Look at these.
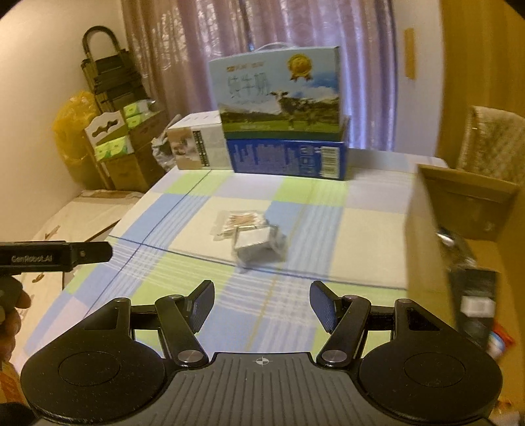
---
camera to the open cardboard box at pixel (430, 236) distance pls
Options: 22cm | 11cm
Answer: 22cm
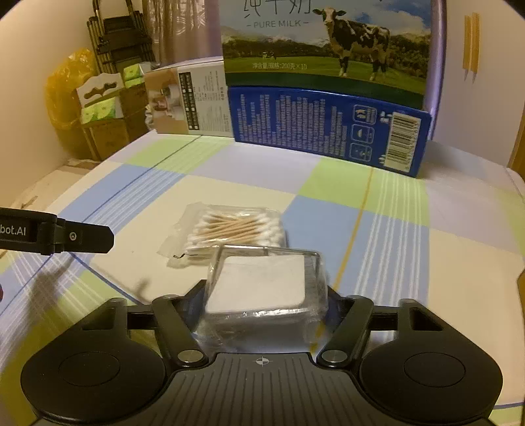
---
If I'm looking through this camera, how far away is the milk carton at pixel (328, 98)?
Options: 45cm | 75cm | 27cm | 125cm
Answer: 27cm
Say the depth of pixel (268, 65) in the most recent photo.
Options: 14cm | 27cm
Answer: 27cm
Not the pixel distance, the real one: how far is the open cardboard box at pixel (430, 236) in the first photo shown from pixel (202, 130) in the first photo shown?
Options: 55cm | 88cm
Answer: 55cm
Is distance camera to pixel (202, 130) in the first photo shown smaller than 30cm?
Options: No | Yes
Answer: No
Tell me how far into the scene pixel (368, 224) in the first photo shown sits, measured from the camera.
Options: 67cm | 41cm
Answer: 41cm
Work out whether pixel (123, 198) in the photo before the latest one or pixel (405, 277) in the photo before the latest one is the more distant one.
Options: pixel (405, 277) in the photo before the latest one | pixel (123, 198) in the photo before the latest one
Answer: pixel (123, 198) in the photo before the latest one
